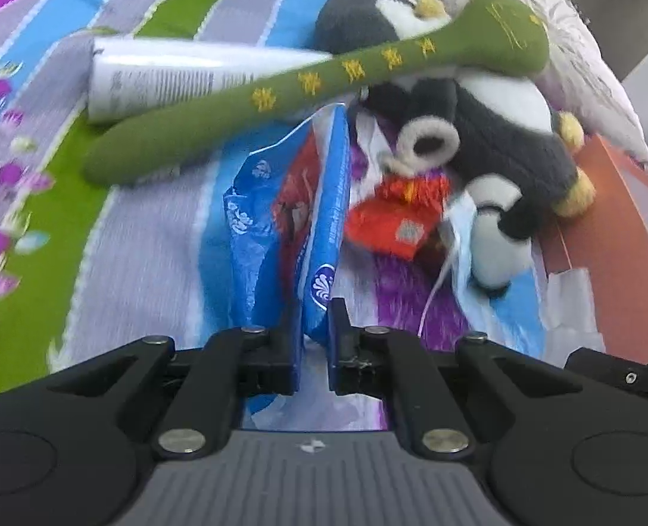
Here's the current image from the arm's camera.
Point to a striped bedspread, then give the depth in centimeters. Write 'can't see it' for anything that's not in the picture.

(17, 9), 26.2 cm

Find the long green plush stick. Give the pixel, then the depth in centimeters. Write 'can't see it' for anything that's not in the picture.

(316, 93), 29.4 cm

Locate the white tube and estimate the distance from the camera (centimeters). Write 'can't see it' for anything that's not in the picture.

(173, 78), 26.0 cm

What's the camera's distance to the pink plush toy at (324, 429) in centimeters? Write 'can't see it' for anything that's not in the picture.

can't see it

